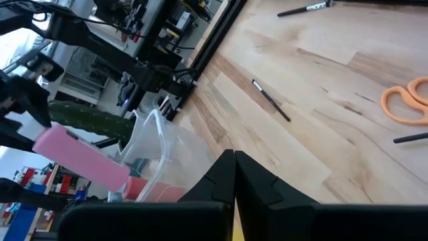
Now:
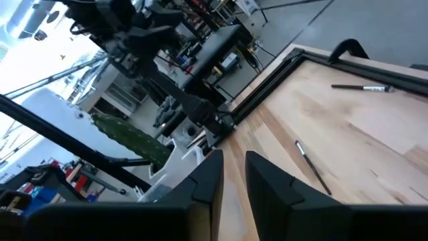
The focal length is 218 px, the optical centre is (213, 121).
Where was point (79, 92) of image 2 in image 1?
hidden
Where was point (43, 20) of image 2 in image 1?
out of view
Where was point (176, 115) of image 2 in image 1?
[137, 88]
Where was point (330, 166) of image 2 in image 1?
[285, 95]
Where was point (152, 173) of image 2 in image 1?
[121, 149]
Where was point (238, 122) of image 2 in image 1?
[197, 77]
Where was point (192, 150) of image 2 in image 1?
[151, 114]
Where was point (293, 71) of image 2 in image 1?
[240, 10]
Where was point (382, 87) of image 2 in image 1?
[324, 2]
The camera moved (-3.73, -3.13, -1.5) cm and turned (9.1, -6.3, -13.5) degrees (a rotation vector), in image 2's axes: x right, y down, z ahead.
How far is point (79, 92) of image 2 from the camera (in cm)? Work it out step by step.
In image 1: hidden, so can't triangulate
Depth ≈ 442.9 cm
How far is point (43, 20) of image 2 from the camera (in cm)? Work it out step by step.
In image 1: out of view, so can't triangulate
Depth ≈ 310.3 cm
